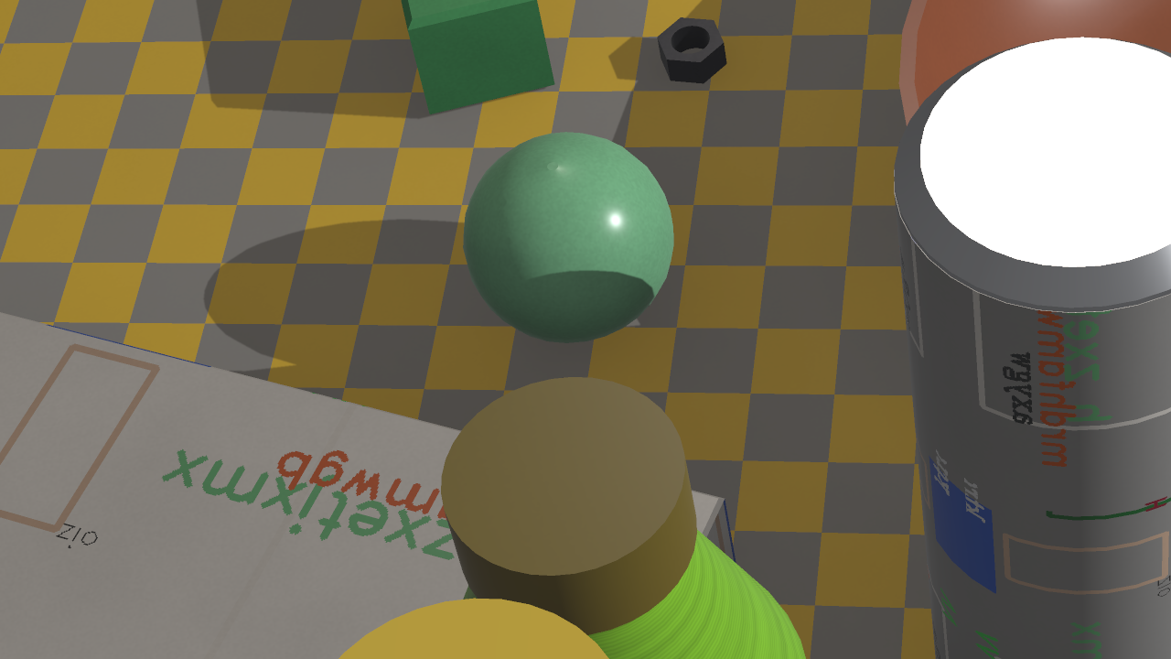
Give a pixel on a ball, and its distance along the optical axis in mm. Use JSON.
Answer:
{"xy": [568, 237], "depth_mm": 553}

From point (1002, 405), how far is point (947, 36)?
171mm

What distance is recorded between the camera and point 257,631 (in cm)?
51.5

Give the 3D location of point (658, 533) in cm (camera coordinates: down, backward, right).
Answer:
(2.4, -34.6, 0.9)

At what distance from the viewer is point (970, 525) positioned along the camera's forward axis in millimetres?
458

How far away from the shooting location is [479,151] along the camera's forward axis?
0.622 meters

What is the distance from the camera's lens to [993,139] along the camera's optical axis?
42.2 cm

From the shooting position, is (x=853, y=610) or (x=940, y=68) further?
(x=940, y=68)

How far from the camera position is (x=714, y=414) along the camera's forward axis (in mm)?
567

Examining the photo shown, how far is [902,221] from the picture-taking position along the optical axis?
1.380 feet

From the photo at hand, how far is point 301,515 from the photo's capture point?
531 mm

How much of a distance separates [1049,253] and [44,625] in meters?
0.210

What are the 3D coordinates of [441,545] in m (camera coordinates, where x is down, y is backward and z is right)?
(0.039, -0.522, -0.026)

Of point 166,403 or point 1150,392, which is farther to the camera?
point 166,403

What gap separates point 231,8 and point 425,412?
0.432 feet

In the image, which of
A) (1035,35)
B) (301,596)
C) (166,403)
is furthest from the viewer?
(1035,35)

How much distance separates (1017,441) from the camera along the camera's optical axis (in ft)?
1.418

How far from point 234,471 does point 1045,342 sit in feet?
0.603
